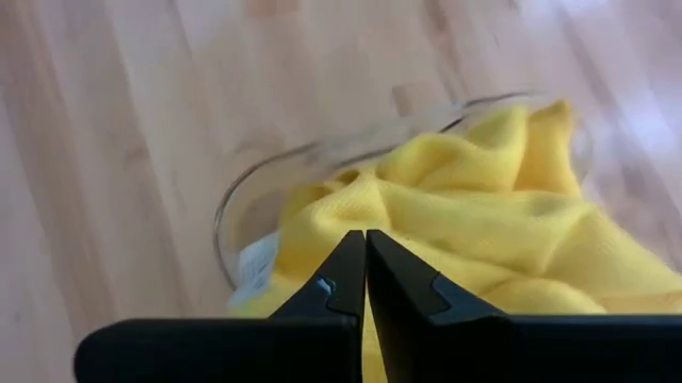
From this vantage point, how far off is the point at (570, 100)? approximately 281 mm
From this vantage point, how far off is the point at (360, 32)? approximately 268 mm
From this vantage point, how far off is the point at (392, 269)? approximately 77 mm
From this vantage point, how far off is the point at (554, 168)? approximately 155 mm
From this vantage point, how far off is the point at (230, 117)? approximately 245 mm
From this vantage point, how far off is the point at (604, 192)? approximately 271 mm
